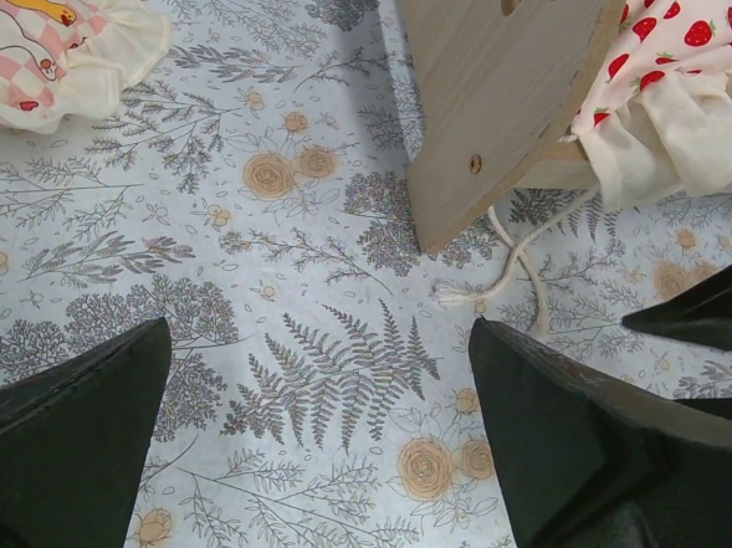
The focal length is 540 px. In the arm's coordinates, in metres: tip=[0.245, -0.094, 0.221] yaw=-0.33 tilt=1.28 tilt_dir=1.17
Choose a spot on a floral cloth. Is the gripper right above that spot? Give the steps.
Floral cloth: pixel (206, 210)
Spot straight below the gripper: (243, 421)
Error right in the image ≈ -0.036 m
Error up in the image ≈ 0.146 m
Image right, in the arm's axes = (cos(yaw), sin(yaw)) = (cos(-0.33), sin(-0.33)) = (0.946, -0.324)
Image up, in the arm's axes = (-sin(yaw), cos(yaw)) = (0.324, 0.946)
Move = error right × image right + error up × image up = -0.036 × (0.946, -0.324) + 0.146 × (0.324, 0.946) = (0.013, 0.150) m
Goal = tip + move = (0.245, -0.094) + (0.013, 0.150) = (0.258, 0.056) m
Length of the move = √(0.013² + 0.150²) = 0.151 m
Lined up (within 0.02 m)? 0.151 ≥ 0.02, so no
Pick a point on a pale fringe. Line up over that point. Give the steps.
Pale fringe: pixel (455, 293)
Spot straight below the gripper: (243, 421)
Error right in the image ≈ 0.156 m
Error up in the image ≈ 0.100 m
Image right, in the arm's axes = (cos(yaw), sin(yaw)) = (cos(-0.33), sin(-0.33)) = (0.946, -0.324)
Image up, in the arm's axes = (-sin(yaw), cos(yaw)) = (0.324, 0.946)
Move = error right × image right + error up × image up = 0.156 × (0.946, -0.324) + 0.100 × (0.324, 0.946) = (0.180, 0.044) m
Goal = tip + move = (0.245, -0.094) + (0.180, 0.044) = (0.425, -0.050) m
Length of the move = √(0.180² + 0.044²) = 0.185 m
Lined up before moving (within 0.02 m)? 0.185 ≥ 0.02, so no
